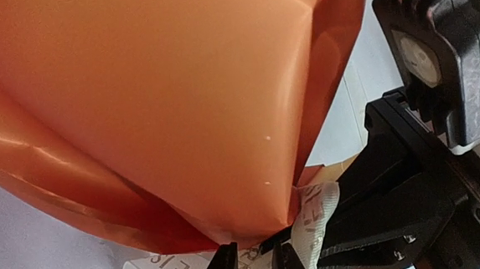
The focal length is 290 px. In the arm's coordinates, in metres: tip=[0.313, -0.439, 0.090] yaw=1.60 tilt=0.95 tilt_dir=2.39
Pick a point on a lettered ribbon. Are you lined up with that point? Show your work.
Lettered ribbon: pixel (317, 219)
Going straight down, the gripper lands at: (217, 238)
Offset right in the image: about 0.017 m
Offset up in the image: about 0.011 m
Image right, in the arm's axes = (cos(yaw), sin(yaw)) = (cos(1.60), sin(1.60)) = (-0.029, 1.000)
Image up, in the arm's axes = (-sin(yaw), cos(yaw)) = (-1.000, -0.029)
Move = offset right * image right + offset up * image up = 0.017 * (-0.029, 1.000) + 0.011 * (-1.000, -0.029) = (-0.011, 0.017) m
Goal = tip + move = (0.313, -0.439) + (-0.011, 0.017) = (0.302, -0.422) m
Distance to move = sqrt((-0.011)^2 + 0.017^2) = 0.02025 m
Lined up (within 0.02 m)? 0.02025 >= 0.02, so no
